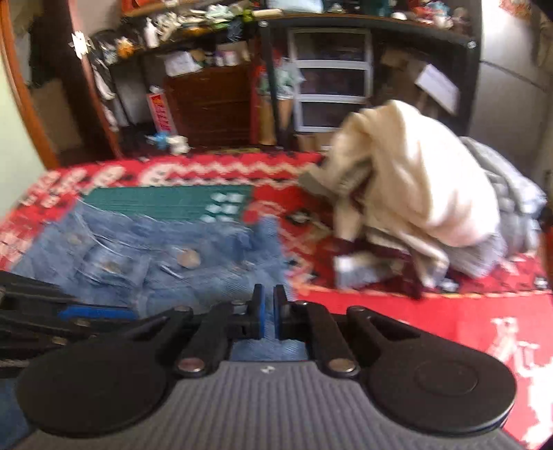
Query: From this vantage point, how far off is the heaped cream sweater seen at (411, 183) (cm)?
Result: About 14.9 centimetres from the camera.
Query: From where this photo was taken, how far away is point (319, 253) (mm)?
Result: Its depth is about 218 millimetres.
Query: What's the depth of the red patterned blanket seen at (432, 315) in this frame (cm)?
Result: 15.6 centimetres.
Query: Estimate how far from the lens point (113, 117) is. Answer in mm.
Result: I'd say 1442 millimetres.
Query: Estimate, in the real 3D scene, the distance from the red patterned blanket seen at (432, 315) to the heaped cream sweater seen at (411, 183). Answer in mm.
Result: I'd say 100 millimetres.
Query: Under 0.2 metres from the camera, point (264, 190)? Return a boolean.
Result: False
